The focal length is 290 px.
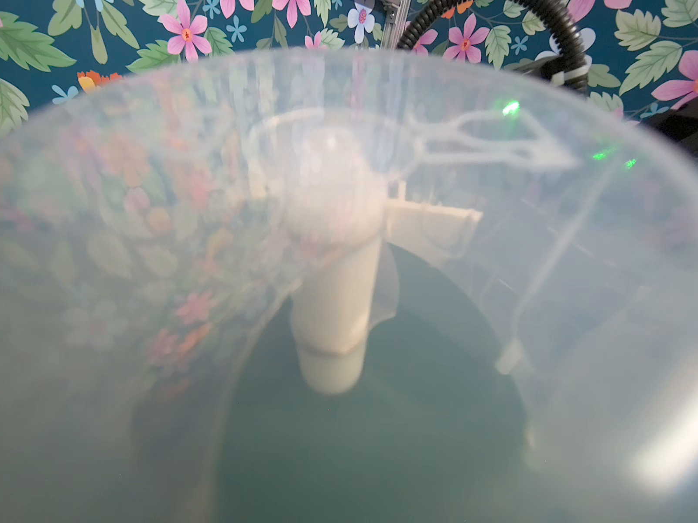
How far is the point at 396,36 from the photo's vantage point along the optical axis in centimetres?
69.1

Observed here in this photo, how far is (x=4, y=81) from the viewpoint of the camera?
13.06 inches

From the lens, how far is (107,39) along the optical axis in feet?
1.246

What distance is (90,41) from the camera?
0.368 m

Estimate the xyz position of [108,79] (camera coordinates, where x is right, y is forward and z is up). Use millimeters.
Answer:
(-337, 398, 240)

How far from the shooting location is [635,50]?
47.1 centimetres

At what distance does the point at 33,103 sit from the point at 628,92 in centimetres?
86.4

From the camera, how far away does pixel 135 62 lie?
41.0 cm

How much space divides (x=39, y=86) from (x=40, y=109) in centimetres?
2.5

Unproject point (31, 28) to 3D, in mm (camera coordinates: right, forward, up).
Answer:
(-373, 329, 257)

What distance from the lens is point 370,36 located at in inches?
27.66

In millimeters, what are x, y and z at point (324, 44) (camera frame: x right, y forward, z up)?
(-53, 624, 434)

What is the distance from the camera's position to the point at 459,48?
643mm

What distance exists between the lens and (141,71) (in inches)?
16.49

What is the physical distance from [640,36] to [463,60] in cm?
28.0
